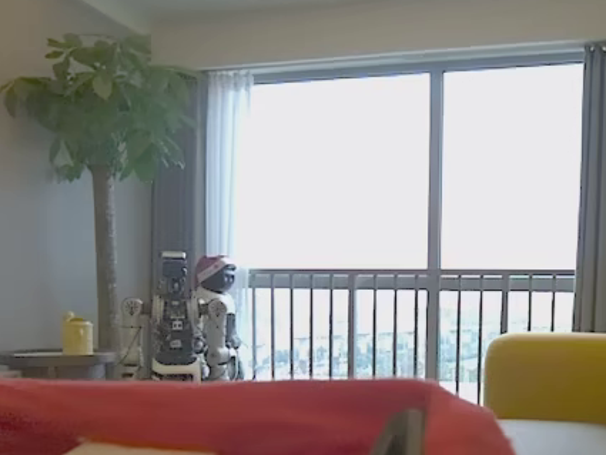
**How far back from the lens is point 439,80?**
Depth: 3.706m.

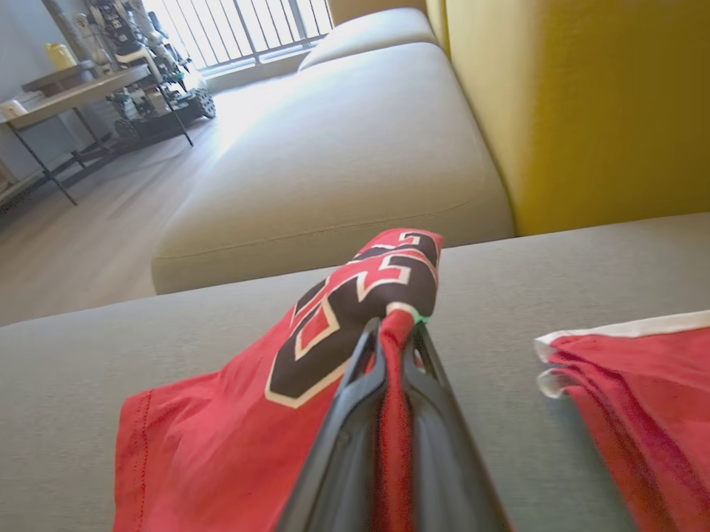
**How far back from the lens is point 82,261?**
Depth: 1.536m.

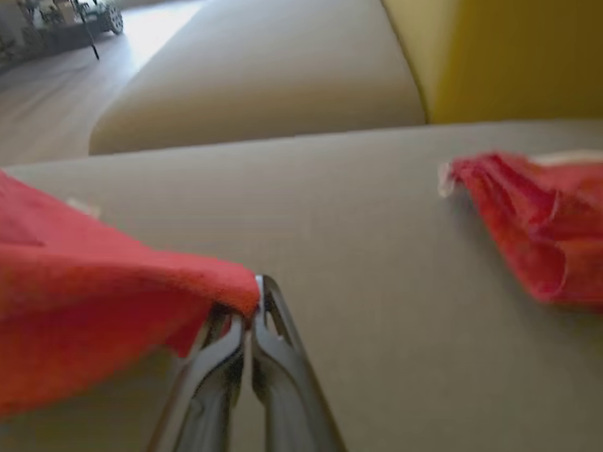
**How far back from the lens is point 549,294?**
Depth: 0.220m.

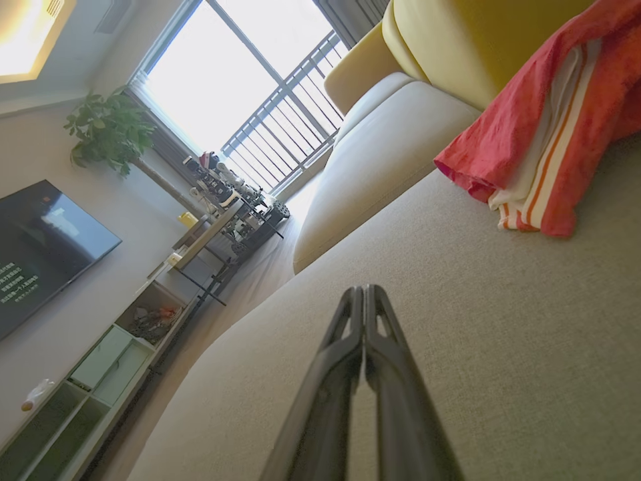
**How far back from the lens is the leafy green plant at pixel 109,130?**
Depth: 3.203m.

